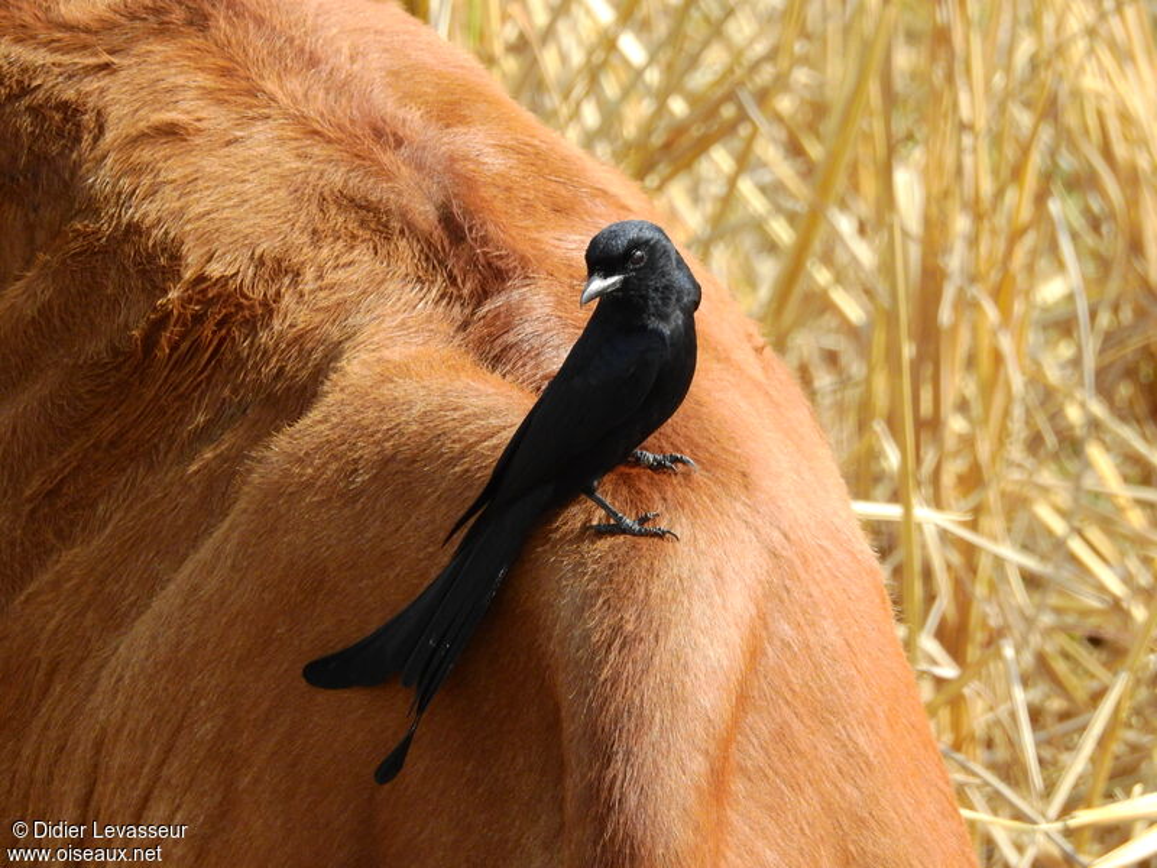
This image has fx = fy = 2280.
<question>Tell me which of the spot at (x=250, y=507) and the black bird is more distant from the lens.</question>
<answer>Looks like the spot at (x=250, y=507).</answer>
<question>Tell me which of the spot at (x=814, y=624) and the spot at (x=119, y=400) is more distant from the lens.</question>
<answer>Looks like the spot at (x=119, y=400).</answer>
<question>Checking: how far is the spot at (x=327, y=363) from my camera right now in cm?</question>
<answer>The spot at (x=327, y=363) sits about 113 cm away.</answer>
